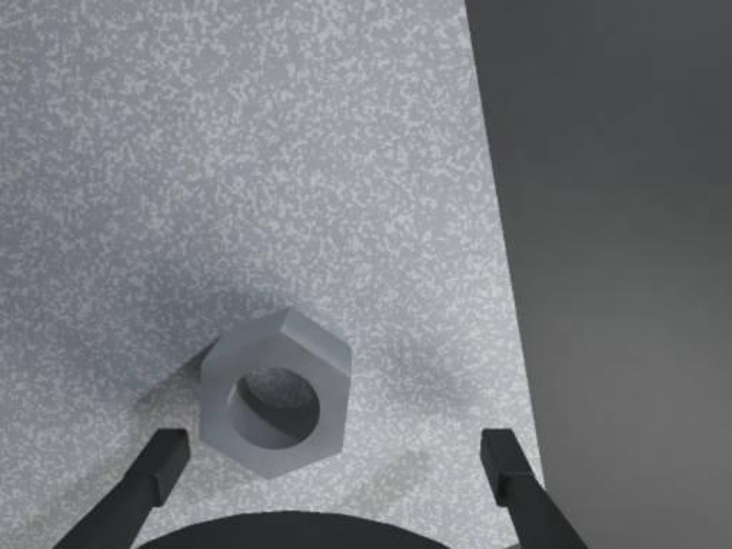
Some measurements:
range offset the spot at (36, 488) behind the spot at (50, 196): 2.3 centimeters
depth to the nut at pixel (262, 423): 13.0 centimeters
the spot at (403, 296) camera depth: 13.3 centimeters
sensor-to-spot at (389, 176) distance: 12.4 centimeters
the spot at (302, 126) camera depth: 12.0 centimeters
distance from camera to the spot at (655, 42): 11.8 centimeters
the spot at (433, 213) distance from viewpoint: 12.7 centimeters
